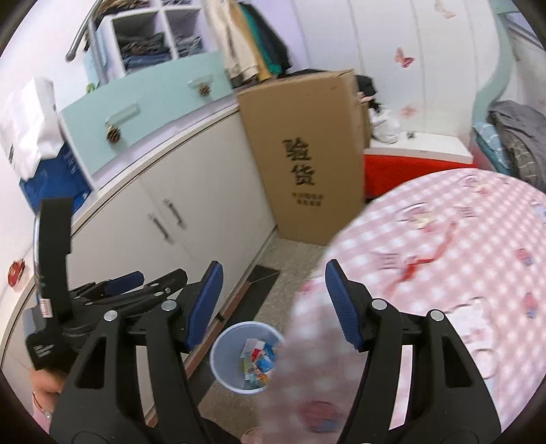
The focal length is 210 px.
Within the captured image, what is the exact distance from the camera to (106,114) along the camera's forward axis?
435mm

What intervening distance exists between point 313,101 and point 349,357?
0.70m

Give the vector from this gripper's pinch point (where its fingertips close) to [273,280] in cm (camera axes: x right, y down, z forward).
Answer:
(-0.6, 31.6, 88.1)

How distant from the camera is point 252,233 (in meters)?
1.02

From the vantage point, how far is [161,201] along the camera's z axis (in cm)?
57.8

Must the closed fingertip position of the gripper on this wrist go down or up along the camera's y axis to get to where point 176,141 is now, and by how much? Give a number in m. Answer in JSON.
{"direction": "up", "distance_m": 0.254}

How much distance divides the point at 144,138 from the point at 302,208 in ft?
2.44

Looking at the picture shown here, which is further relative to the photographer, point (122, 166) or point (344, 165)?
point (344, 165)

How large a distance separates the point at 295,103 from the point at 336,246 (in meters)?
0.61

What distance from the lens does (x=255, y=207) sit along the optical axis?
101.9cm

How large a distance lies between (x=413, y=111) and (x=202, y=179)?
4.163 ft

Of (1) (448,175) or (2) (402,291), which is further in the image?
(1) (448,175)

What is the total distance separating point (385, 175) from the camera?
1.04 meters

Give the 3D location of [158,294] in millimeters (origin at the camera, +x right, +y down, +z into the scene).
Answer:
(-83, 61, 127)

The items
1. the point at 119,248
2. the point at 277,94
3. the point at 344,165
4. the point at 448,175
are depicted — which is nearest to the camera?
the point at 448,175

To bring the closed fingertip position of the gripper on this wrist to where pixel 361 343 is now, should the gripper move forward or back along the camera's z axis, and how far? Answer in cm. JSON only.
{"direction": "back", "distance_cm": 6.9}

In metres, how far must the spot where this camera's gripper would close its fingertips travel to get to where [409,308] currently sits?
0.12

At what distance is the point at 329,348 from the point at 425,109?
55.76 inches

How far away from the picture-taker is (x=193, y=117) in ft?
2.44

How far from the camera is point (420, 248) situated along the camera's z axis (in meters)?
0.17

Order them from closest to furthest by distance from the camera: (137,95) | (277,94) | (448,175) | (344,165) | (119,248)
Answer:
(448,175), (119,248), (137,95), (277,94), (344,165)

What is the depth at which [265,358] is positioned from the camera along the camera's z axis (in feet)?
2.09

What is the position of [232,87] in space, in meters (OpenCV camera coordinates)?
(-0.198, -0.577, 0.860)

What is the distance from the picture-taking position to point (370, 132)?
1.03m

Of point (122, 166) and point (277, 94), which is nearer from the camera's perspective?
point (122, 166)

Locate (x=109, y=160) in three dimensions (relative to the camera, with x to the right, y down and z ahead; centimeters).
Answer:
(-50.2, -15.2, 48.3)

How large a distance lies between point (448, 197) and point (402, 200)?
0.241 ft
